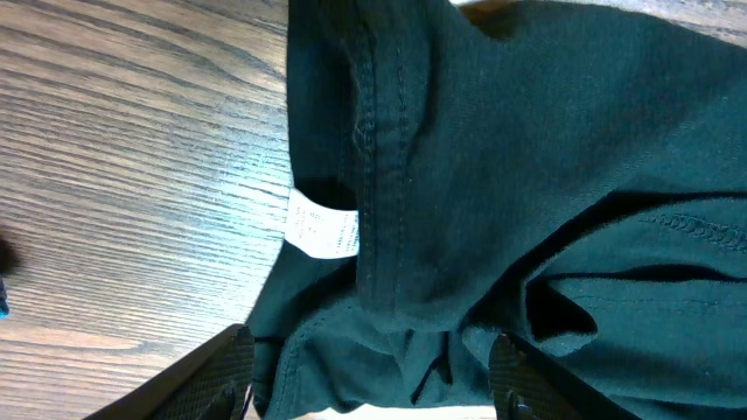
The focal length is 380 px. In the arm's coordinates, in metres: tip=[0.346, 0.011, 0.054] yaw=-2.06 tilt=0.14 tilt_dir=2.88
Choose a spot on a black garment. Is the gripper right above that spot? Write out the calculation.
Black garment: pixel (528, 140)
Where the gripper would land: (369, 271)
Error right in the picture ~ 0.046 m
Error up in the picture ~ 0.036 m
Picture right, in the arm's axes = (cos(yaw), sin(yaw)) = (cos(-2.06), sin(-2.06)) = (-0.470, -0.883)
Picture up, in the arm's axes = (-sin(yaw), cos(yaw)) = (0.883, -0.470)
Move = error right * picture right + error up * picture up = 0.046 * (-0.470, -0.883) + 0.036 * (0.883, -0.470) = (0.010, -0.058) m
Goal = tip + move = (0.346, 0.011) + (0.010, -0.058) = (0.356, -0.047) m
Distance to move = sqrt(0.010**2 + (-0.058)**2) = 0.059 m
Lined up (within 0.02 m)? 0.059 >= 0.02, so no
